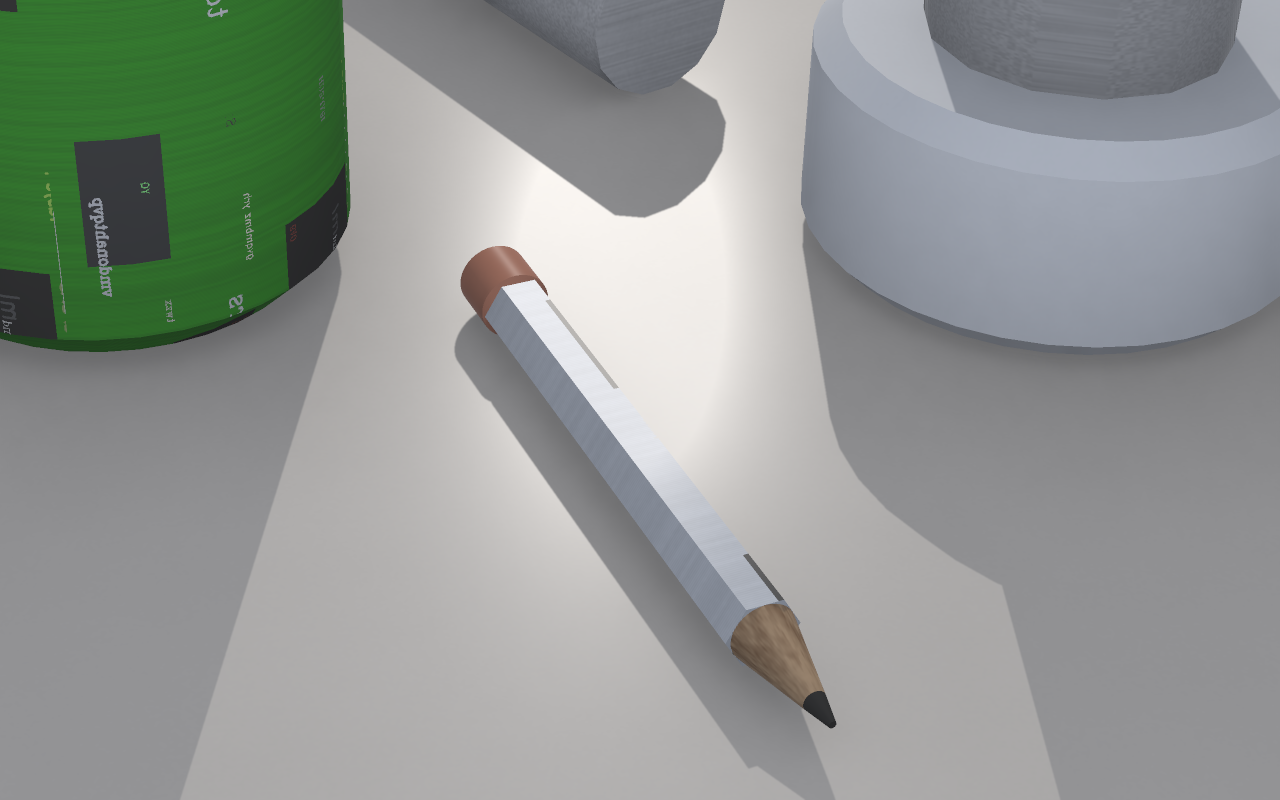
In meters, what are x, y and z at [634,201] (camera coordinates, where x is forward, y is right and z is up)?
(0.395, -0.001, 0.031)

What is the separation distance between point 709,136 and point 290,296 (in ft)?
0.265

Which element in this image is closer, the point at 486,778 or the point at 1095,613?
the point at 486,778

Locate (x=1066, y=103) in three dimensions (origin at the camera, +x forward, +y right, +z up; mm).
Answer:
(352, 59, 41)

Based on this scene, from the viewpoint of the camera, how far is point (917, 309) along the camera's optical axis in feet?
1.195

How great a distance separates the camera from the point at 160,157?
0.335m

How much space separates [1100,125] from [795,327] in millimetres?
53

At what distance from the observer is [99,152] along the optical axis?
1.089ft

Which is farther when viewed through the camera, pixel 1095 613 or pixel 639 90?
pixel 639 90

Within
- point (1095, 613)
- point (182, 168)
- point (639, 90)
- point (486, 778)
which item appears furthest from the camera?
point (639, 90)

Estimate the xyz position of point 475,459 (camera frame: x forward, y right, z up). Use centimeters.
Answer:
(33.9, -2.2, -0.8)

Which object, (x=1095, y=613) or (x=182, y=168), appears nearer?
(x=1095, y=613)

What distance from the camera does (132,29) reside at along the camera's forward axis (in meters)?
0.323

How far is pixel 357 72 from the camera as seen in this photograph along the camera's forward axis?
0.427 m

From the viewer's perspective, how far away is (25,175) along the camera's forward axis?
0.333 meters

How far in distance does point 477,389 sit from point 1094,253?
87mm

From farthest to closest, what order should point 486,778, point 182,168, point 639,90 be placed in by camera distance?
point 639,90 > point 182,168 > point 486,778

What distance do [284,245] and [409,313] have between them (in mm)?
22

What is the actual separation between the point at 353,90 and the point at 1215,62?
144mm

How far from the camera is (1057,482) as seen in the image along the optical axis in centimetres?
33.9

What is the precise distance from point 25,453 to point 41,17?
0.191ft

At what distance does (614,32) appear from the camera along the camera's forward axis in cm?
41.3

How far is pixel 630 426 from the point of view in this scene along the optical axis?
33.0cm
